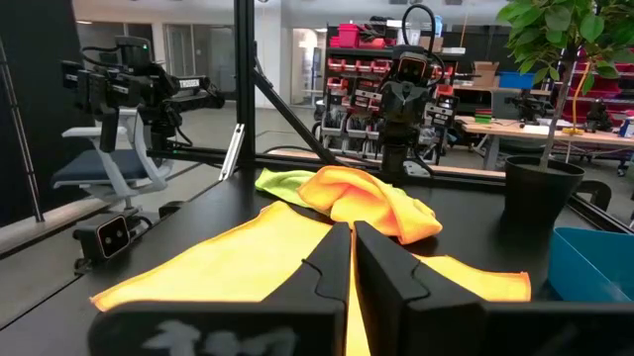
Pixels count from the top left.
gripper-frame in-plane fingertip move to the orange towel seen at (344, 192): 3.2 cm right and 15.1 cm down.
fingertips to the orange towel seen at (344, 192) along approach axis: 39.5 cm.
